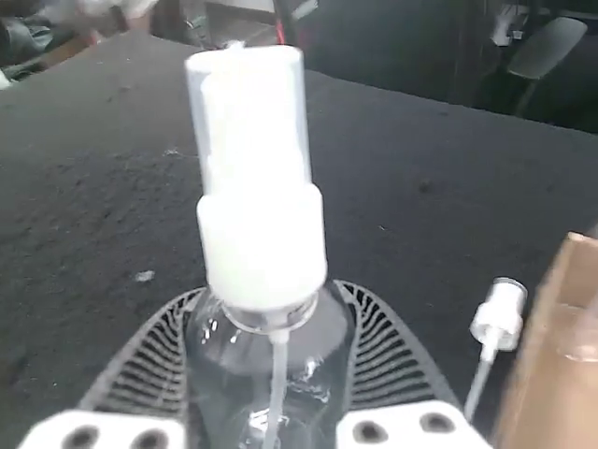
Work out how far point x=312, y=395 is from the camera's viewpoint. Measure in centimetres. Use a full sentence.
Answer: The estimated depth of point x=312, y=395 from the camera is 10.2 cm.
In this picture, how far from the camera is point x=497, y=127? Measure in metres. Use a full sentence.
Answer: Point x=497, y=127 appears at a camera distance of 0.387 m.
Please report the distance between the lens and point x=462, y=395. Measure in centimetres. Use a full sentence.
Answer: Point x=462, y=395 has a depth from the camera of 22.6 cm.
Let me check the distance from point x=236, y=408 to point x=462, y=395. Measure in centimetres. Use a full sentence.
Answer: In the real scene, point x=236, y=408 and point x=462, y=395 are separated by 16.8 cm, point to point.
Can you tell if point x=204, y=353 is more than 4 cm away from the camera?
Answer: yes
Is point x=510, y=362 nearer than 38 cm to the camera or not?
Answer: yes
